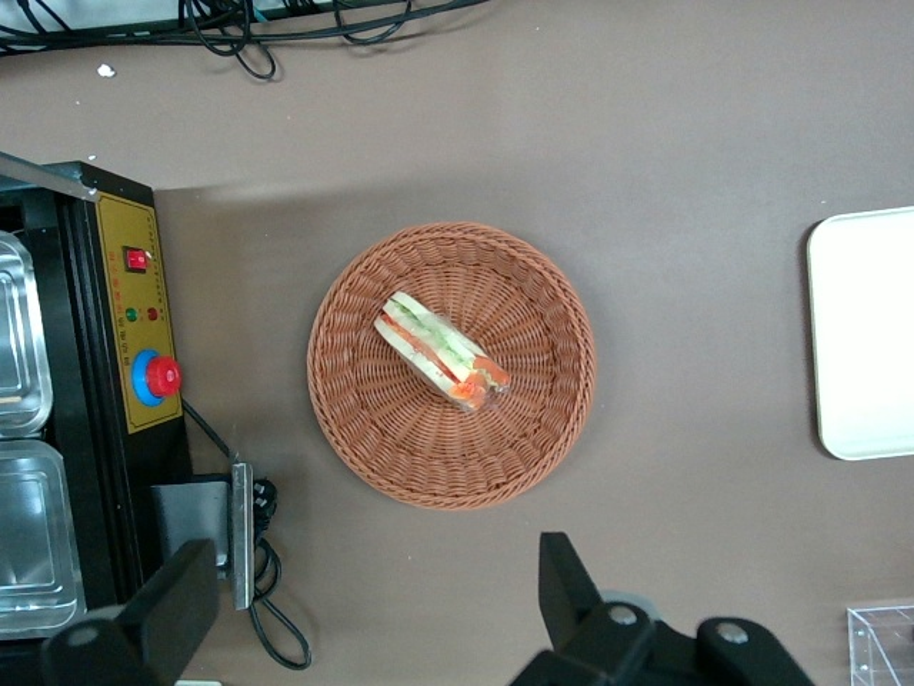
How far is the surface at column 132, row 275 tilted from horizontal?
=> 88°
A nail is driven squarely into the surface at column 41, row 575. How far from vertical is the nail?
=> 3°
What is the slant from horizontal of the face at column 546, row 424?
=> 53°
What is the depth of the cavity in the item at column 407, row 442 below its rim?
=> 4.5 cm
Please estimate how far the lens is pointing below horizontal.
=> 85°
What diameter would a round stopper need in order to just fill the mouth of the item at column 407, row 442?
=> 27.5 cm
